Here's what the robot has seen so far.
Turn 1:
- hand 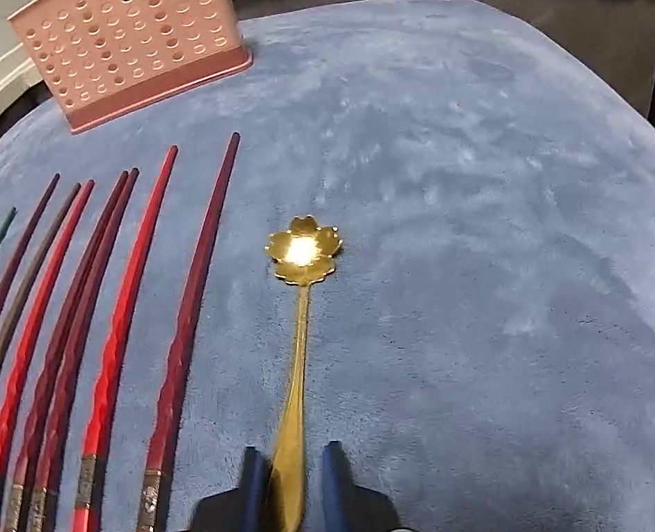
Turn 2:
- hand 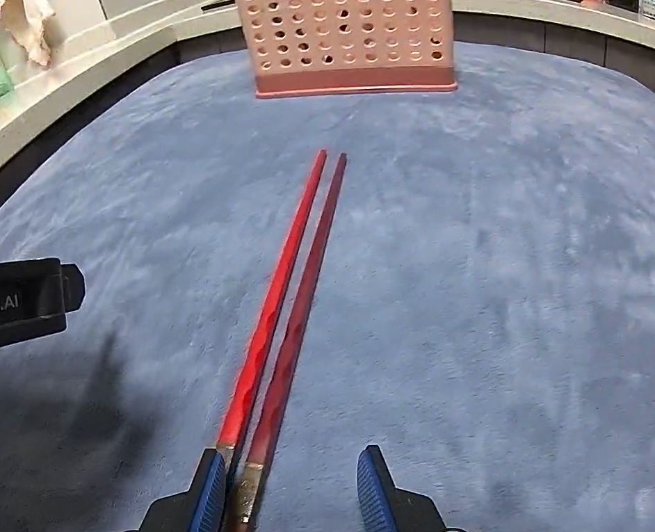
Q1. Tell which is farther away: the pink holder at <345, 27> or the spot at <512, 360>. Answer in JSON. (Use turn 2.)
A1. {"estimate": "pink holder at <345, 27>"}

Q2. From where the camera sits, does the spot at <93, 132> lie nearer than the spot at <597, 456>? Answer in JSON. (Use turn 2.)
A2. {"estimate": false}

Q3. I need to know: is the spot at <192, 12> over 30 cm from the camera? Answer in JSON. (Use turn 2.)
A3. {"estimate": true}

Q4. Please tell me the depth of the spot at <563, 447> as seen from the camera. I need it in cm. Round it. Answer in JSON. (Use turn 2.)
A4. {"estimate_cm": 12}

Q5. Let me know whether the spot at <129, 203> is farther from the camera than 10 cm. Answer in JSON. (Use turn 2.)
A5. {"estimate": true}

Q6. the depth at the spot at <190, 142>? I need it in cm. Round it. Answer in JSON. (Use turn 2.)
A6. {"estimate_cm": 33}

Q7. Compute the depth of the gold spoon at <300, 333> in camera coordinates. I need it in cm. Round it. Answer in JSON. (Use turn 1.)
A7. {"estimate_cm": 15}

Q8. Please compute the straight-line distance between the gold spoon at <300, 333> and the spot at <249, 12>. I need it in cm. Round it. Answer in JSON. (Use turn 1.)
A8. {"estimate_cm": 70}

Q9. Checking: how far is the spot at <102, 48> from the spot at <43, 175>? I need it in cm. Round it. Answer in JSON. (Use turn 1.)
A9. {"estimate_cm": 12}

